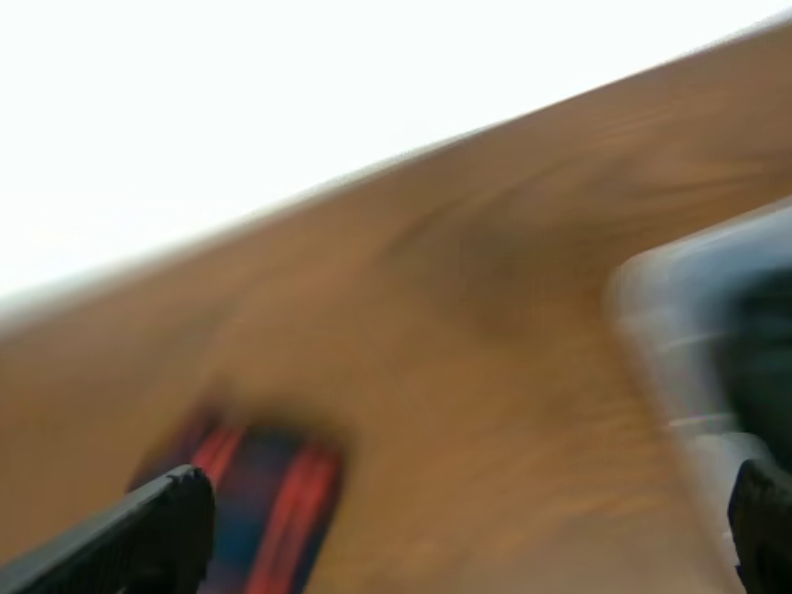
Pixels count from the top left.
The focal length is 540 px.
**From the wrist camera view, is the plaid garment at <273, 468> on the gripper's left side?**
Yep.

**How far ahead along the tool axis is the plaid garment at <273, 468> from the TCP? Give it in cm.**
23.9 cm.

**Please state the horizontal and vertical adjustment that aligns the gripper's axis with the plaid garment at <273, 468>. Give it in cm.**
Left 14.1 cm and down 22.1 cm.

